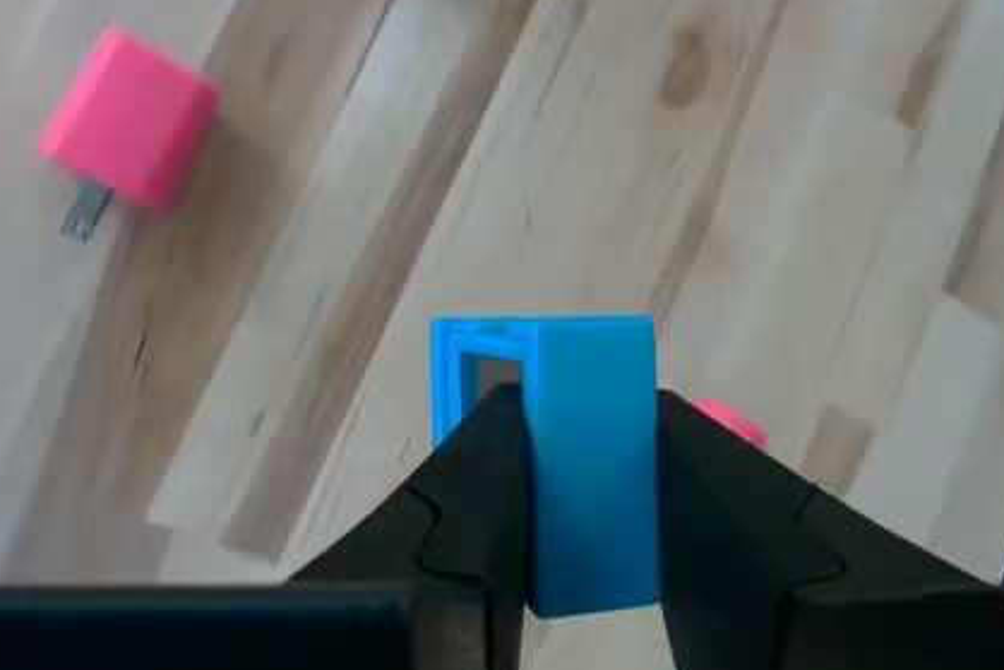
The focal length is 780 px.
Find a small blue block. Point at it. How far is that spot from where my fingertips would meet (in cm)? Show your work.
Where the fingertips would meet: pixel (577, 435), depth ≈ 11.0 cm
Small blue block: pixel (548, 464), depth ≈ 8.8 cm
Forward = object depth - fingertip depth = 8.8 - 11.0 = -2.2 cm
Right of the fingertips ≈ -0.5 cm
Down from the fingertips ≈ 0.0 cm
Total distance = sqrt(forward^2 + right^2 + down^2) = sqrt((-2.2)^2 + (-0.5)^2 + 0.0^2) = 2.3 cm
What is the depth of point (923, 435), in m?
0.35
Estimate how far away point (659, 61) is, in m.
0.30
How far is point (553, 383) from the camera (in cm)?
8.9
